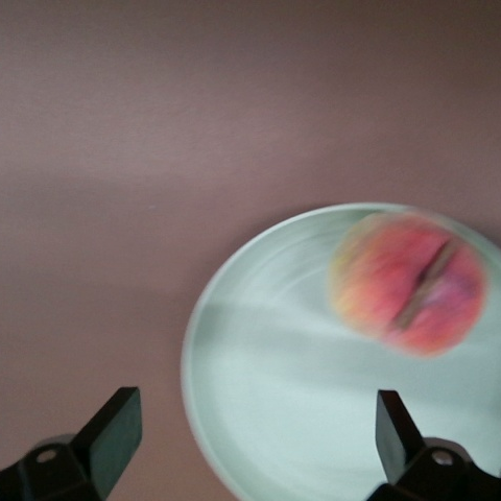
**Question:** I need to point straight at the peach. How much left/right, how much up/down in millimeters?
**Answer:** Lining up the fingers on the peach means moving them 71 millimeters to the right and 40 millimeters up.

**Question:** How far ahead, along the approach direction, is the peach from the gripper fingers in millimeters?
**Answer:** Counting only the direction the gripper points, the peach is ahead of the jaw tips by 44 millimeters.

